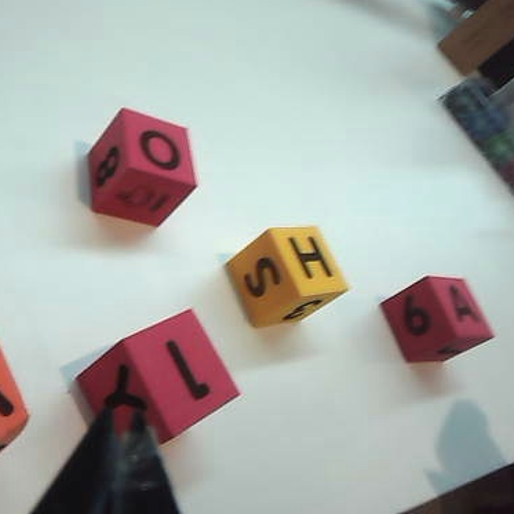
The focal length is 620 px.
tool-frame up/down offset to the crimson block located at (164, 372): 14.5 cm down.
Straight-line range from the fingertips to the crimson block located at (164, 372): 21.2 cm.
